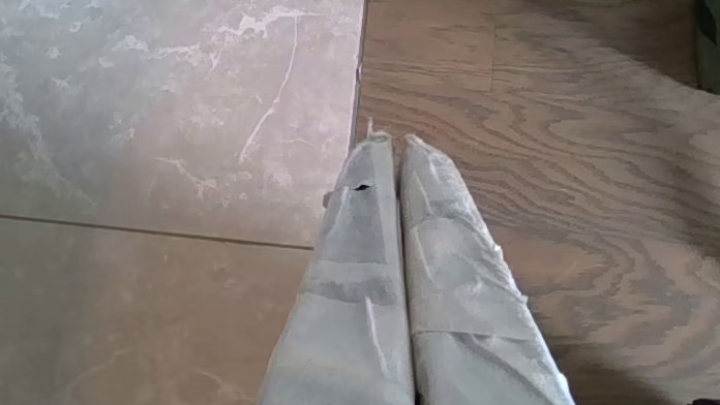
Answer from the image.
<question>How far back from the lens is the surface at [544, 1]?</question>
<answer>About 672mm.</answer>
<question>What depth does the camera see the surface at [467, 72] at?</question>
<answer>I'd estimate 659mm.</answer>
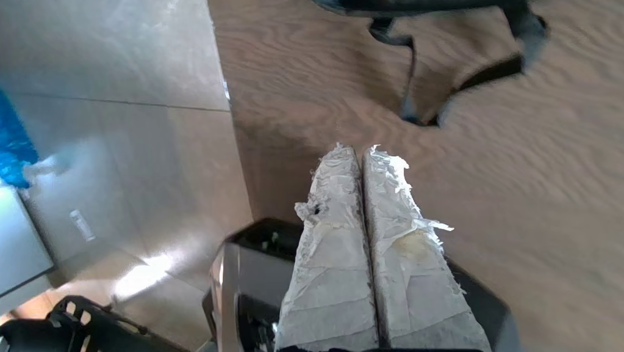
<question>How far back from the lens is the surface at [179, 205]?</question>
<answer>About 1139mm.</answer>
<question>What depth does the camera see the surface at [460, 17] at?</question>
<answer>I'd estimate 497mm.</answer>
